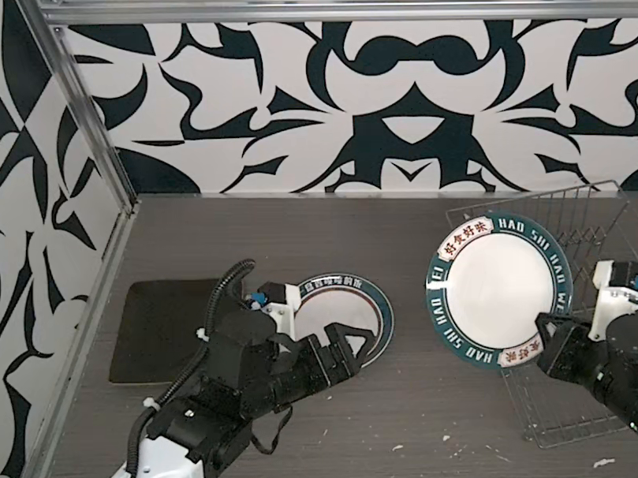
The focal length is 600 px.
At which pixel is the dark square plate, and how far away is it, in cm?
(141, 304), 104.9 cm
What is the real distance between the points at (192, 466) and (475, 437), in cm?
48.9
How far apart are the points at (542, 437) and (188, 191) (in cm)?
86.6
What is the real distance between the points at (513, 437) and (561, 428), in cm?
7.5
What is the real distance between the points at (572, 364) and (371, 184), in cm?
72.6
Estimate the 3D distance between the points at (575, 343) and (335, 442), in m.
0.434
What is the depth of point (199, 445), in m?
0.560
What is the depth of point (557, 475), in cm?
88.5
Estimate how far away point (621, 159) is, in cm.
123.2
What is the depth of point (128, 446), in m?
0.540
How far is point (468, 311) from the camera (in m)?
0.797
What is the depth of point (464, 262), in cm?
79.8
